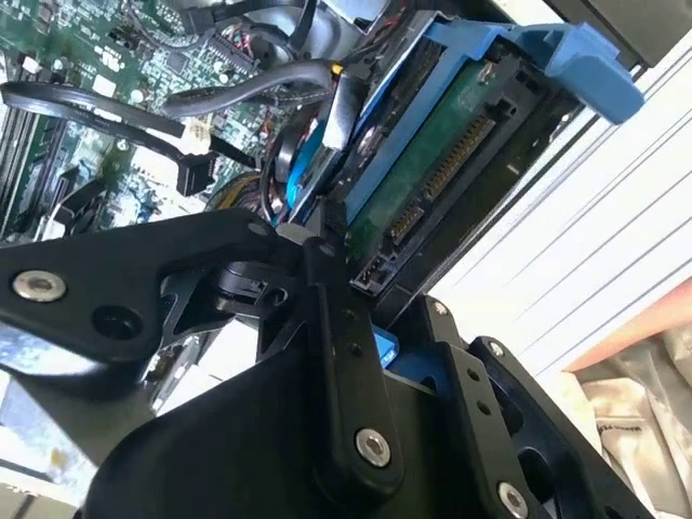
Nearer to camera: pixel 190,32, or pixel 460,196? Answer: pixel 460,196
What distance is pixel 356,185 from the camera at in centimeters? No need to be exact. Answer: 15 centimeters
I want to know how far pixel 444,65 is from the camera. Measure in centimeters. No need to be exact. Answer: 12 centimeters
depth from camera for pixel 80,402
Measure in centimeters. No need to be exact. Answer: 6 centimeters
Pixel 462,178 or pixel 38,191, farther from camera? Answer: pixel 38,191
